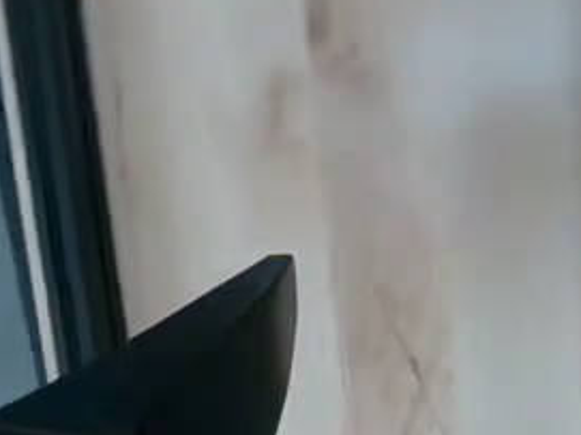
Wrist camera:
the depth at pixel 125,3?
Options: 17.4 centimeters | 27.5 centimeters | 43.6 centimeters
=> 27.5 centimeters
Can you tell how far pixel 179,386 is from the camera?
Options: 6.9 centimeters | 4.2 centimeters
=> 6.9 centimeters
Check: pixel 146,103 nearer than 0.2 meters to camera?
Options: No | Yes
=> No
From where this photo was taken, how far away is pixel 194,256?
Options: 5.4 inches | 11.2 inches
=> 11.2 inches
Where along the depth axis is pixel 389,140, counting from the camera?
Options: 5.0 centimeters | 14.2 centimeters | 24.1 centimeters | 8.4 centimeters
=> 24.1 centimeters
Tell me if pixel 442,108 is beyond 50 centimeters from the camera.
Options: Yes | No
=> No
